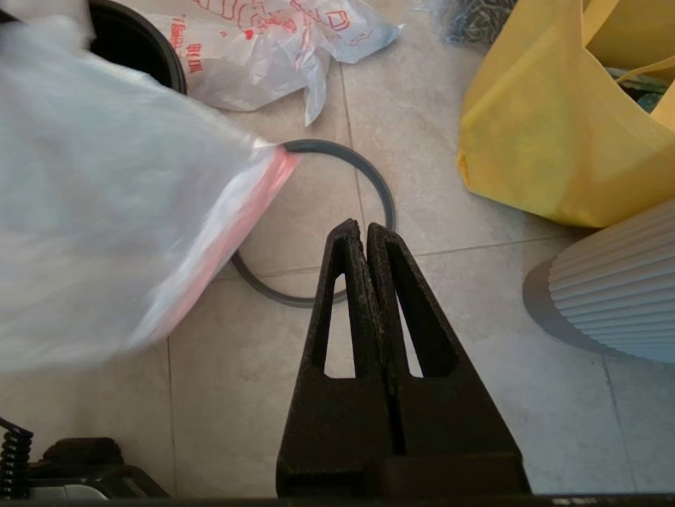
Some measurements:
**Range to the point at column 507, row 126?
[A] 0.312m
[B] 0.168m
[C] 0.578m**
[C]

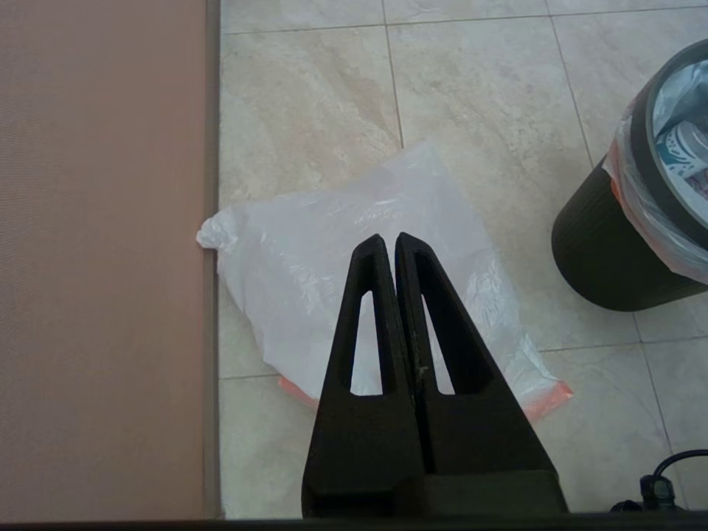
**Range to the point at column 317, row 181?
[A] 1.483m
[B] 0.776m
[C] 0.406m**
[B]

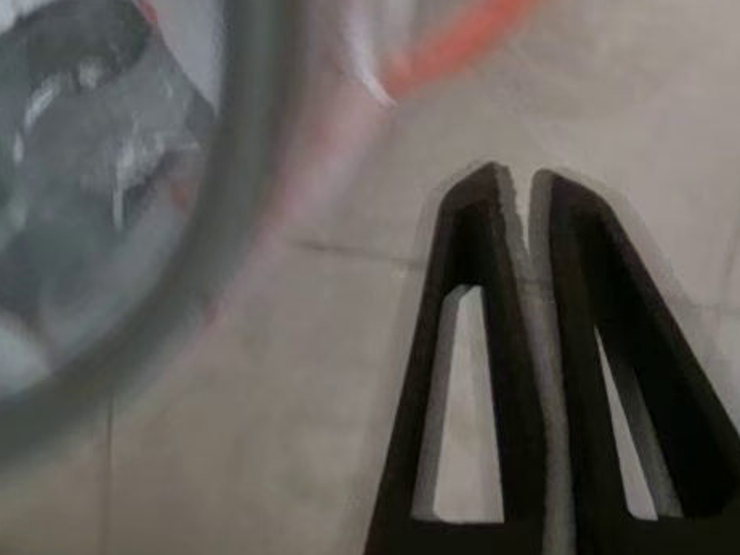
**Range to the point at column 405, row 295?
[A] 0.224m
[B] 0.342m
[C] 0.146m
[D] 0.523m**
[D]

